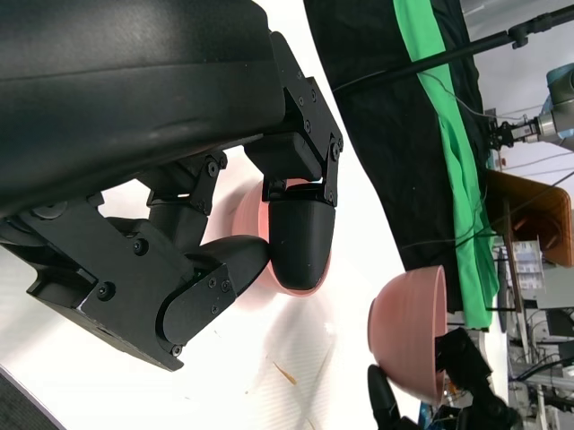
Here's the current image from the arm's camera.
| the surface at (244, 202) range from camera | 29.7 cm |
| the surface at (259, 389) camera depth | 33.4 cm |
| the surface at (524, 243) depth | 94.9 cm |
